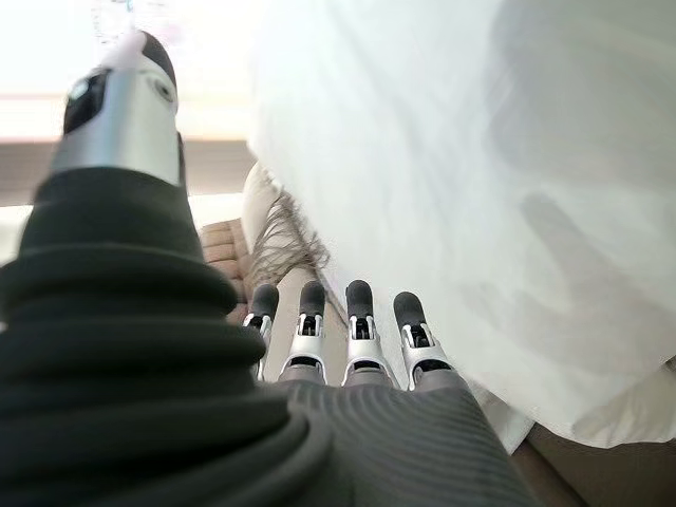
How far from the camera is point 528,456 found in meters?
0.584

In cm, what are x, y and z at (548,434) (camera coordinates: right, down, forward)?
(37.8, 32.2, 54.7)

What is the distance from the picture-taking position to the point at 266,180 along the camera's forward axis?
1643 millimetres

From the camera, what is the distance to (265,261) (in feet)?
3.813

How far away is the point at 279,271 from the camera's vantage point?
1112mm

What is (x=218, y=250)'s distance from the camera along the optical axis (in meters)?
1.755

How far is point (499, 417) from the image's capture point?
0.536m

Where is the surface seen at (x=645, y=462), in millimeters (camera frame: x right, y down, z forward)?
(422, 289, 426)

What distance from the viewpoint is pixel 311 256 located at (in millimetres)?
1056

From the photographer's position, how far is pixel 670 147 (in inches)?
8.30

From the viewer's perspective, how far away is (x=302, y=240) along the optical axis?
1.116 meters
